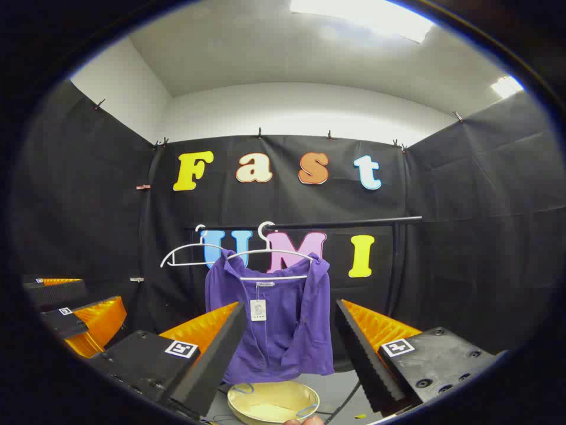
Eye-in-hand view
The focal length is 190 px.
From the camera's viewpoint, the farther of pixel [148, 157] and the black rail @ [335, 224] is pixel [148, 157].
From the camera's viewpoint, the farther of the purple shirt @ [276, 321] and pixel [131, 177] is pixel [131, 177].
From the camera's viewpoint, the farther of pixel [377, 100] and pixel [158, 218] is pixel [377, 100].
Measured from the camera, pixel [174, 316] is 945 mm away.
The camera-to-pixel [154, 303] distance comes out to 925 mm.
